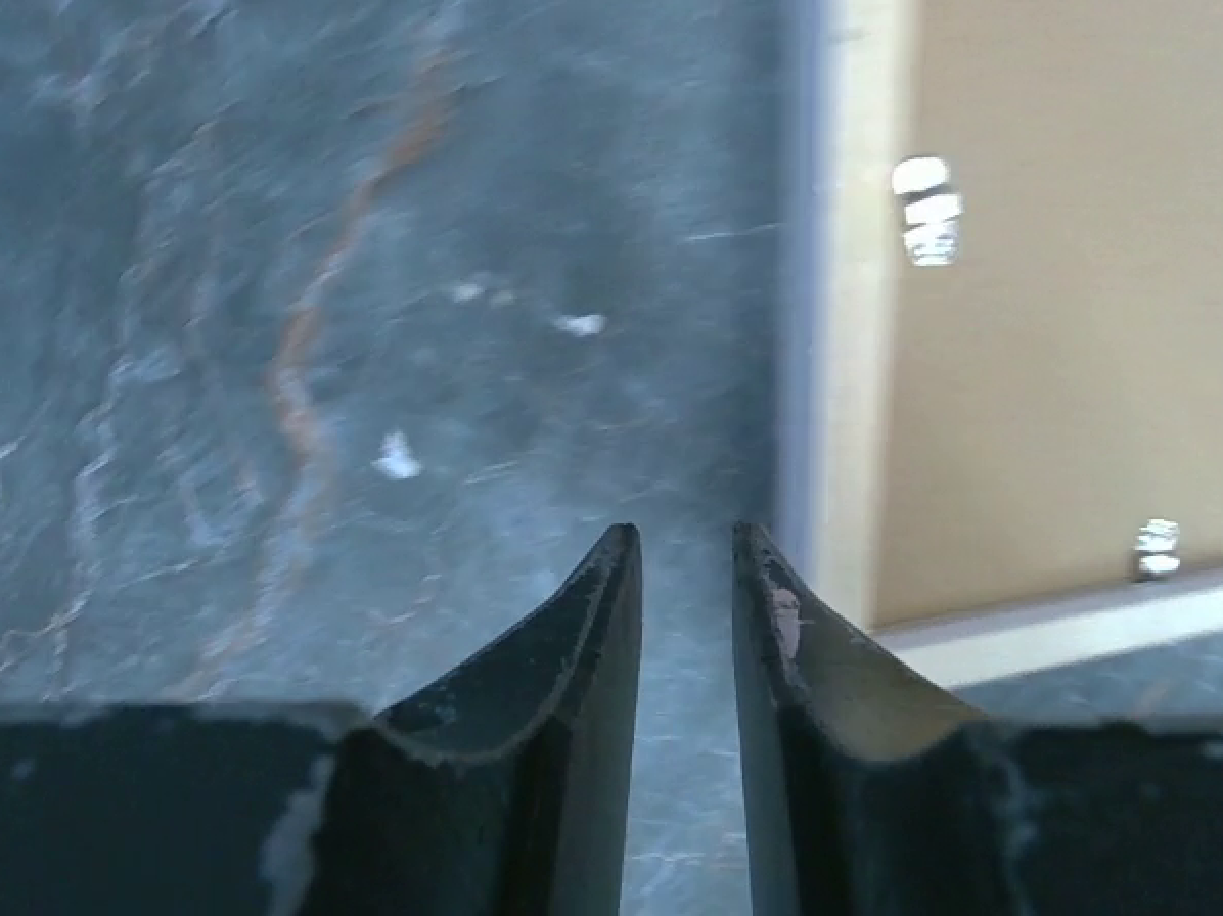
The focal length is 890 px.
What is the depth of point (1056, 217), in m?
0.19
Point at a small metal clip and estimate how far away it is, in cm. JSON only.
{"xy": [931, 201], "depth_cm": 18.2}
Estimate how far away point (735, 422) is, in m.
0.20
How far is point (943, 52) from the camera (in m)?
0.17
